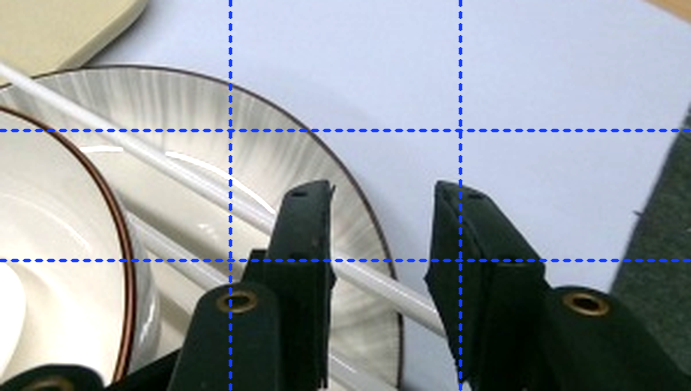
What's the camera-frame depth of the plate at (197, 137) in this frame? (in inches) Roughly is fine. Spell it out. ten inches
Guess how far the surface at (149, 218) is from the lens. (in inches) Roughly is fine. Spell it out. ten inches
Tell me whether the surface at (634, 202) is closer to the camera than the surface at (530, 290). no
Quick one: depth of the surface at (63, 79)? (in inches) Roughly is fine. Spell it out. ten inches
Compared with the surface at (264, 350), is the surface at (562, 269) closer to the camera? no
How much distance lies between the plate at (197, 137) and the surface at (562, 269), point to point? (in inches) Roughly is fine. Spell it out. eight inches
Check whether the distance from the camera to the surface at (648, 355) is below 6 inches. yes
